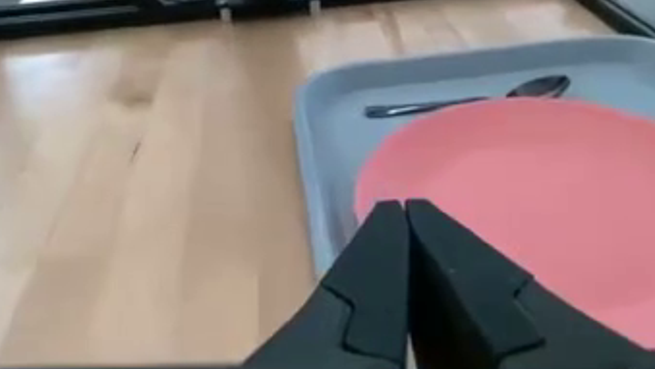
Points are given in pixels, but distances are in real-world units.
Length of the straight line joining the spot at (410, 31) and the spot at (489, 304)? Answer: 63.9 centimetres
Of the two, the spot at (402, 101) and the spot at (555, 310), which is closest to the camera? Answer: the spot at (555, 310)
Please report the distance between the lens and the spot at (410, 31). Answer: 67.7 centimetres
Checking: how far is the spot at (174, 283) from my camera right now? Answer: 38.2 centimetres
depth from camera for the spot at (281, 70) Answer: 61.2 centimetres
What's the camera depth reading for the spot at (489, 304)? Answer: 7.0 centimetres
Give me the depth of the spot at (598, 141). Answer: 45.5 centimetres
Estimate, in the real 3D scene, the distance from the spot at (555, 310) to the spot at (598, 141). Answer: 42.7 centimetres
